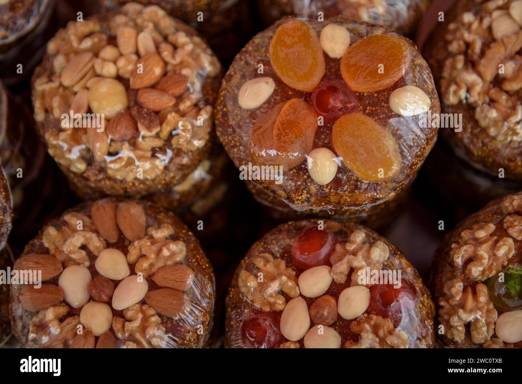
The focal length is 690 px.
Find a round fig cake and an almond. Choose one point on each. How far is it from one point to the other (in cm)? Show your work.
Round fig cake: pixel (327, 116), depth ≈ 32.0 cm
Almond: pixel (39, 264), depth ≈ 32.8 cm
Difference across the image ≈ 15.3 cm
Depth difference = 32.8 - 32.0 = 0.8 cm
Total distance = √(difference across the image² + depth difference²) = √(15.3² + 0.8²) = 15.3 cm
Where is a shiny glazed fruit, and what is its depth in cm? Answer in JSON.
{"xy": [297, 55], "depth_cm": 32.7}
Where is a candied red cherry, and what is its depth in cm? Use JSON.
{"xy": [333, 99], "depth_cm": 31.9}
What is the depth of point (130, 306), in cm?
31.7
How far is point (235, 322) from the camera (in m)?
0.33
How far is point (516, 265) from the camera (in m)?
0.31
